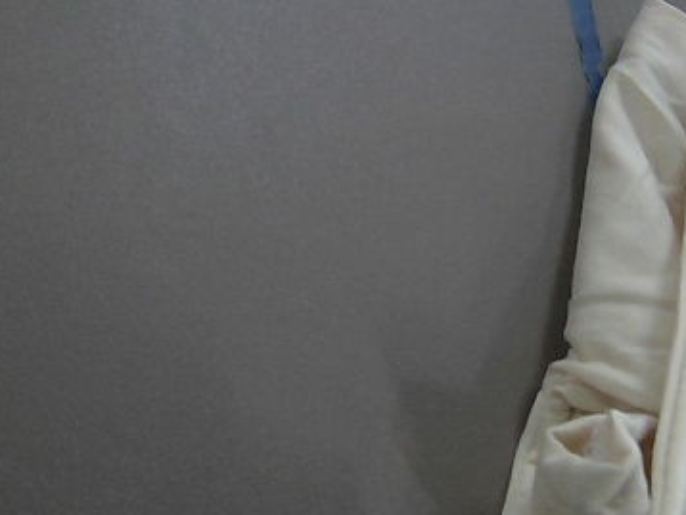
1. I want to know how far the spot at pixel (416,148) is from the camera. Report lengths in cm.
21.9 centimetres
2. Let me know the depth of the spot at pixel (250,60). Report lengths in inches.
8.1 inches
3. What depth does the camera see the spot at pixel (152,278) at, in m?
0.179 metres
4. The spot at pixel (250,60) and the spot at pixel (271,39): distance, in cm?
0.9 centimetres
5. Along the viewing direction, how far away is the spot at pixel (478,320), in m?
0.212 metres
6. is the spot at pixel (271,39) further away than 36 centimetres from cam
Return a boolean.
False
